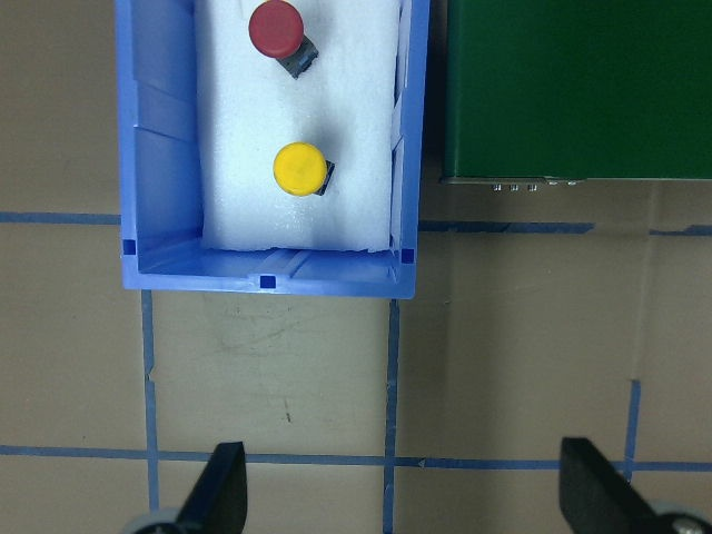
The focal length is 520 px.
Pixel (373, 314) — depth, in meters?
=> 0.499
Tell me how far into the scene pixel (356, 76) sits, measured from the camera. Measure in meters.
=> 0.436
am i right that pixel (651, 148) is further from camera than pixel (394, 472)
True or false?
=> false
